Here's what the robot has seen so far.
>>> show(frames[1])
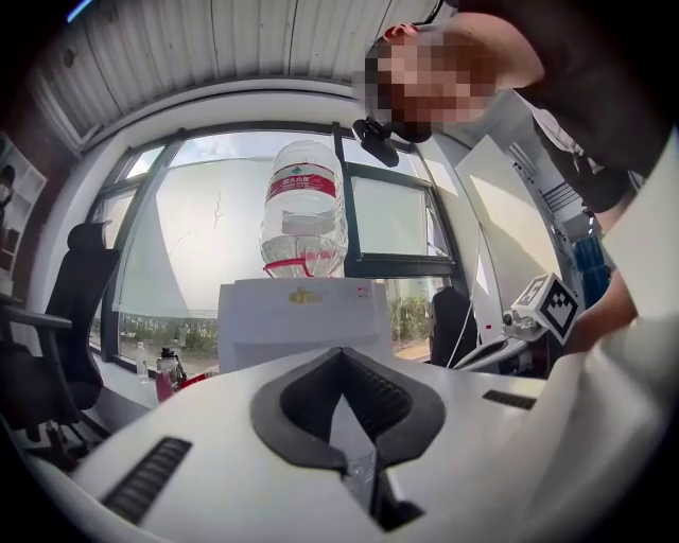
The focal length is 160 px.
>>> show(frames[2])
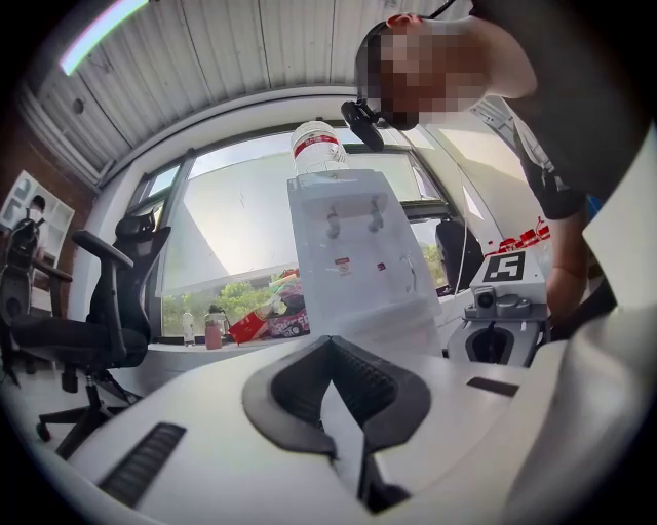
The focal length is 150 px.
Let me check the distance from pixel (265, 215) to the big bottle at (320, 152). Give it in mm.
748 mm
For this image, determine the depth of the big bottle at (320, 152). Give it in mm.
499 mm
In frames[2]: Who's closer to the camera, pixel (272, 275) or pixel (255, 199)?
pixel (272, 275)
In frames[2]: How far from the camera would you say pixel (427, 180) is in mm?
1236 mm
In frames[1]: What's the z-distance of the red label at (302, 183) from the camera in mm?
353 mm
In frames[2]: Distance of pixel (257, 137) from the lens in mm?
1460 mm
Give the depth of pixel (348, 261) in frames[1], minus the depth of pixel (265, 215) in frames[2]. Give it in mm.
-191 mm
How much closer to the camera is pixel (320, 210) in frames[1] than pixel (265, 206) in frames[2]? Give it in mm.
773 mm
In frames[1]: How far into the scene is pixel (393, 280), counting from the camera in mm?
1176 mm
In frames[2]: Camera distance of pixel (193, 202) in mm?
1156 mm
